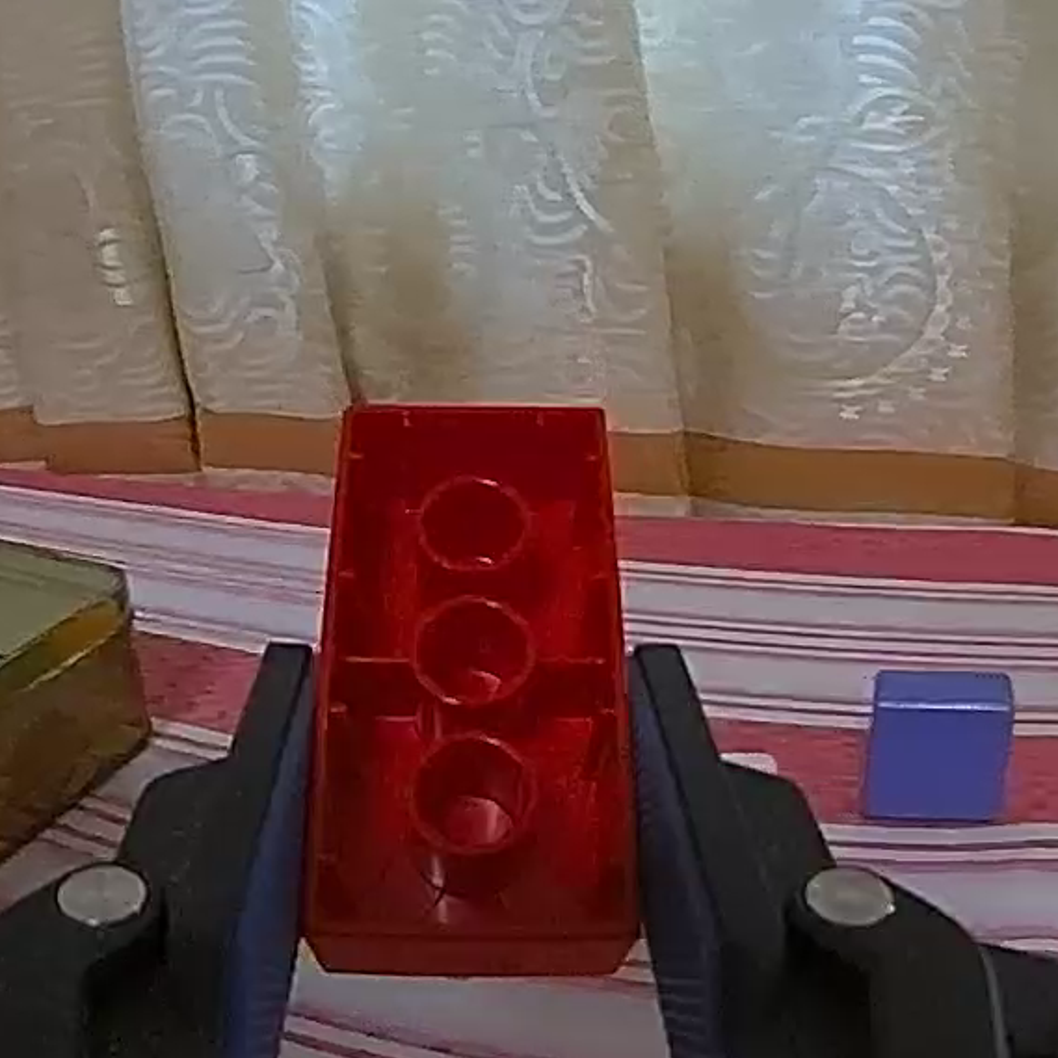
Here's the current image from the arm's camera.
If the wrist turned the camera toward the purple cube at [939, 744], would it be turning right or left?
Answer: Right
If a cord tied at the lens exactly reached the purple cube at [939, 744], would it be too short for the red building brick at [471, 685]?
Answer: No
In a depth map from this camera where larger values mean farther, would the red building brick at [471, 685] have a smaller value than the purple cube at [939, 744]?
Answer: Yes
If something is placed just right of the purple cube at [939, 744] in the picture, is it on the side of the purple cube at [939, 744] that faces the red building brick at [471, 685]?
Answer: No
